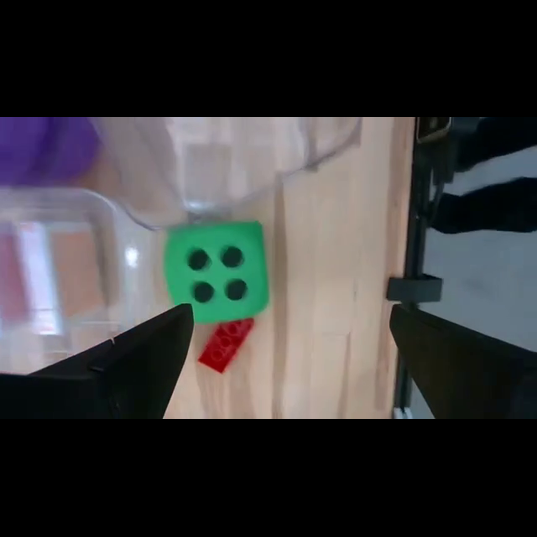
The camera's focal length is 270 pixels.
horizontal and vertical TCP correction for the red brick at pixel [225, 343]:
57 mm left, 111 mm down
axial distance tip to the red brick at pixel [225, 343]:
141 mm
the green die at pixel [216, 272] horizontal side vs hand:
Left
